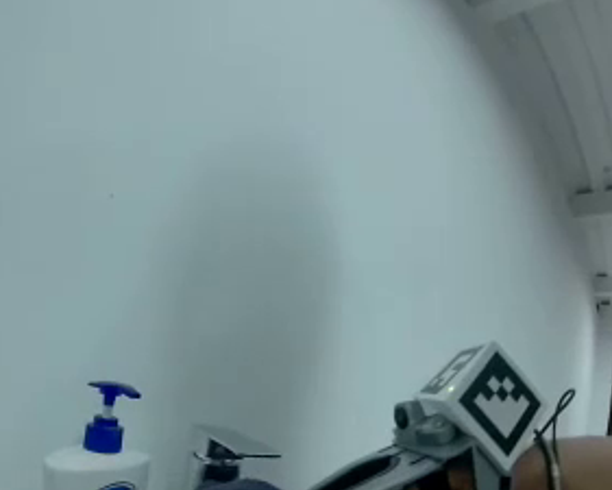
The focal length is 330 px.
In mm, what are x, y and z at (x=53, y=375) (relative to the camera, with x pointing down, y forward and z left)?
(101, 234, 230)

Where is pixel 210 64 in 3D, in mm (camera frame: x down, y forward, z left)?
(-242, 430, 119)

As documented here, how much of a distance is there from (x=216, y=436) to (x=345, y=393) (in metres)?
0.257

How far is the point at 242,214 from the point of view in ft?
1.333

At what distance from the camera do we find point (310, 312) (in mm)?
436

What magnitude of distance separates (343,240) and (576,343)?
214.0cm

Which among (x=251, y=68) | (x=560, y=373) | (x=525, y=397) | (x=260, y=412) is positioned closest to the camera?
(x=525, y=397)

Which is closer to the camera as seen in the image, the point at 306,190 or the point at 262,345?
the point at 262,345

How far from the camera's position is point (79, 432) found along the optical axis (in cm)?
23.0

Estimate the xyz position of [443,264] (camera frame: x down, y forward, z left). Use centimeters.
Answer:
(3.1, 68.8, -29.0)

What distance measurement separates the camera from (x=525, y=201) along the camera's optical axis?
1.235 m

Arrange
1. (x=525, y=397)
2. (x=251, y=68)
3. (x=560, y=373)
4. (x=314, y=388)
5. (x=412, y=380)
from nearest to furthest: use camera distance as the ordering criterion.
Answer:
(x=525, y=397), (x=314, y=388), (x=251, y=68), (x=412, y=380), (x=560, y=373)

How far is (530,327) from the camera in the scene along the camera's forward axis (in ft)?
3.484

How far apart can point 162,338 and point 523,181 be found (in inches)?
56.61

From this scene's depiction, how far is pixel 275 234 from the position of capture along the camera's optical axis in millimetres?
430

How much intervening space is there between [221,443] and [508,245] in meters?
1.074

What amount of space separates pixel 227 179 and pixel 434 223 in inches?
18.26

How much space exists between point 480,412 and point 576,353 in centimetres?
231.5

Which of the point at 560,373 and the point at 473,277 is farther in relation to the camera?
the point at 560,373

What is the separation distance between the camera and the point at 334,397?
0.429 metres

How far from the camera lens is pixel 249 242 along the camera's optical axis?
403 millimetres

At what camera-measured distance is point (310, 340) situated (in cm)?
42.5

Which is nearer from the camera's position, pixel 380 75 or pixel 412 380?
pixel 412 380
